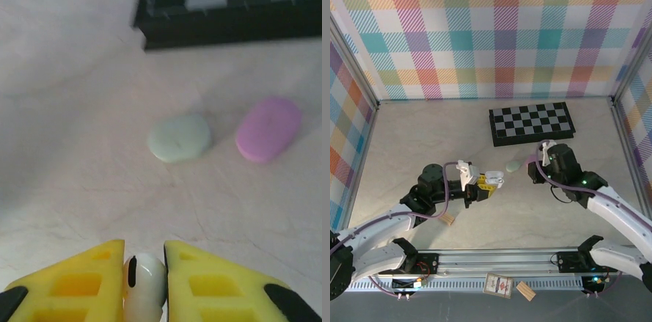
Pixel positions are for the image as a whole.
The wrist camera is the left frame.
### The purple case seen at (267, 128) — real length (inches)?
2.4 inches.

### The pale green case seen at (178, 138) — real length (inches)?
2.4 inches.

### How wide does the hand have to open to take the purple case seen at (267, 128) (inches)?
1.7 inches.

### check: width of the pale green case seen at (178, 138) < 3 inches?
Yes.

